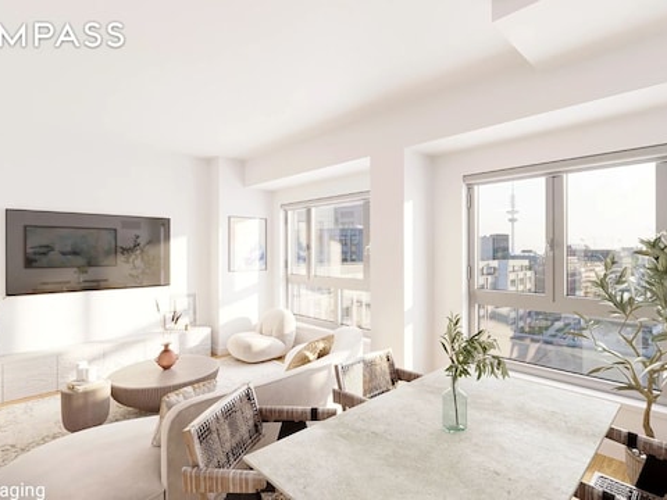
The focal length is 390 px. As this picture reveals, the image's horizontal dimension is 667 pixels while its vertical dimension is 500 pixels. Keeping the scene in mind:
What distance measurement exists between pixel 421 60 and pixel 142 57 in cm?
180

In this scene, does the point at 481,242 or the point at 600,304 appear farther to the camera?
the point at 481,242

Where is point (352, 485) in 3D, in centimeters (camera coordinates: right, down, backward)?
(6, 70, -117)

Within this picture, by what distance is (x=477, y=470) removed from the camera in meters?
1.22

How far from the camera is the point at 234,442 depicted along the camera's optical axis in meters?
1.62

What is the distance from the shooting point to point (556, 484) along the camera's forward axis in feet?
3.70

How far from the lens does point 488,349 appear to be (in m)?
1.50

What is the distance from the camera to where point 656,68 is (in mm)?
2000

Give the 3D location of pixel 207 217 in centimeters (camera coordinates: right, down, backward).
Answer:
(-171, -45, -554)

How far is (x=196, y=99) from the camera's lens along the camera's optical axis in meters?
3.31

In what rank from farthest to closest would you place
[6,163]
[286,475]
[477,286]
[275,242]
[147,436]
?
[275,242] > [6,163] > [477,286] > [147,436] > [286,475]

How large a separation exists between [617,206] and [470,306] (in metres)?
1.38

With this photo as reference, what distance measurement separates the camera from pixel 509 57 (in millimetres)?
2457

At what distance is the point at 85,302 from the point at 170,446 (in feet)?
11.4

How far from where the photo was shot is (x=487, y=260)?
11.0 ft

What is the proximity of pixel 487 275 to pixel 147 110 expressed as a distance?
332cm

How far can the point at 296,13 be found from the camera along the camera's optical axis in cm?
206

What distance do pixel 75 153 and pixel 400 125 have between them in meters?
3.62

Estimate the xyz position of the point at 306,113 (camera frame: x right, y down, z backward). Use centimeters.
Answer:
(-23, -124, -358)

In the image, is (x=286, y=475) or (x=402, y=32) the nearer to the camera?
(x=286, y=475)

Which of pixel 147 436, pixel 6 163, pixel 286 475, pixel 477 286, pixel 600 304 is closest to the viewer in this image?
pixel 286 475

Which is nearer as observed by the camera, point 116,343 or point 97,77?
point 97,77

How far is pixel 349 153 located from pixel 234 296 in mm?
2752
